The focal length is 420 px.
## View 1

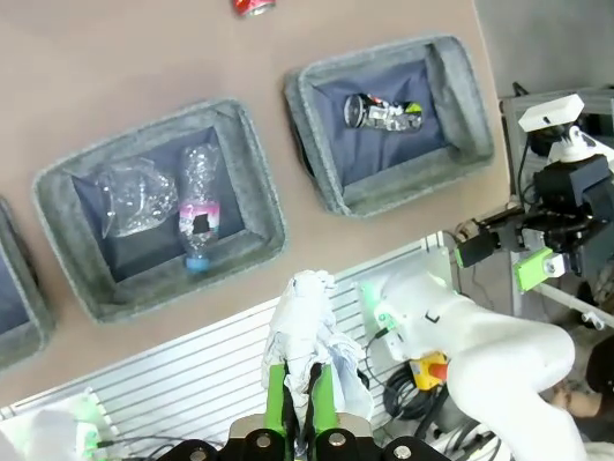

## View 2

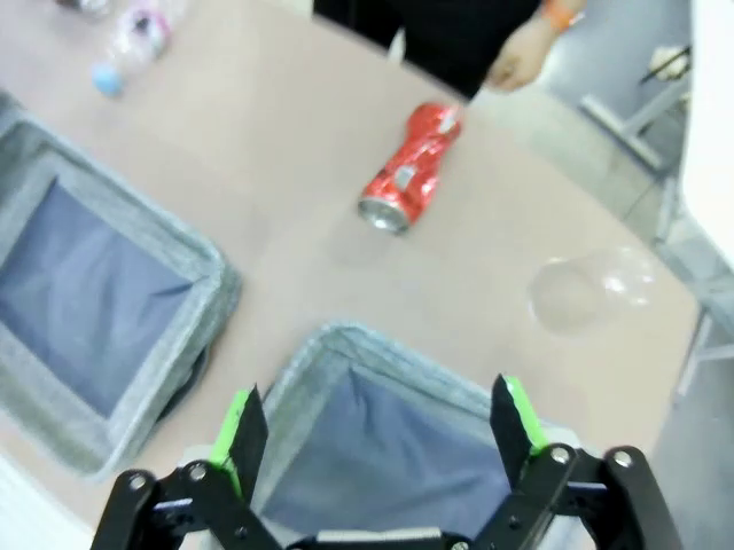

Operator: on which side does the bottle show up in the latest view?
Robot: left
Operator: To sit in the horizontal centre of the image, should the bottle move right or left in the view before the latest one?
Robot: right
